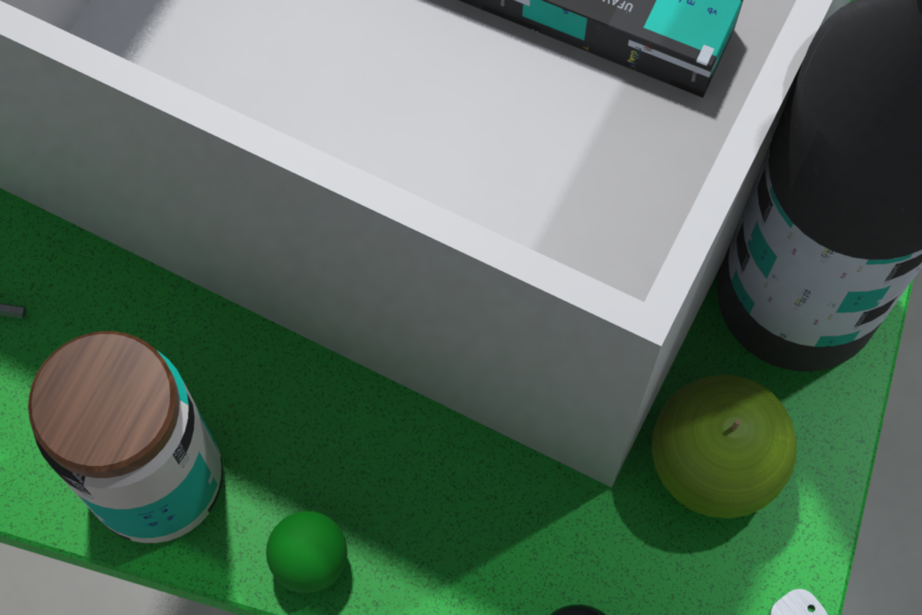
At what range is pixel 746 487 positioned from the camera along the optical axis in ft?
2.534

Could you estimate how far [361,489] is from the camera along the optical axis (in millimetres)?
828

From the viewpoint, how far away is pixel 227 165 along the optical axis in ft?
2.226

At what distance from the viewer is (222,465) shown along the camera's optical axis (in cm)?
83.3

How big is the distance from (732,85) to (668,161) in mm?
61

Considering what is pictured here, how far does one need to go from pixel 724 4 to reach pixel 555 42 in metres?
0.097

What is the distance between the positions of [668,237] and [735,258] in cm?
7.0

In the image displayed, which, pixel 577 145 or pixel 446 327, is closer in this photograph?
pixel 446 327

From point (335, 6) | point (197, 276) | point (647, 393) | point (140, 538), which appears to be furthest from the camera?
point (335, 6)

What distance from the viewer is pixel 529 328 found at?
2.222ft

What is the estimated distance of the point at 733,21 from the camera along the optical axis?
34.76 inches

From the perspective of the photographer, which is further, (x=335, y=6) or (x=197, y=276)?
(x=335, y=6)

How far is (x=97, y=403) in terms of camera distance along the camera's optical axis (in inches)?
27.59

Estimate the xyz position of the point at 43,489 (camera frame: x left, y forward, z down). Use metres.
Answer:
(0.213, 0.828, 0.093)

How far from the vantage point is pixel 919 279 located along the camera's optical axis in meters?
1.637

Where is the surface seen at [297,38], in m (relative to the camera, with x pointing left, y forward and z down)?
(0.092, 0.917, -0.152)

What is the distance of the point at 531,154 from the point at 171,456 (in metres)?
0.285

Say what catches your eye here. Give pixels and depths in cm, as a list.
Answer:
- jar (126, 436): 69.6 cm
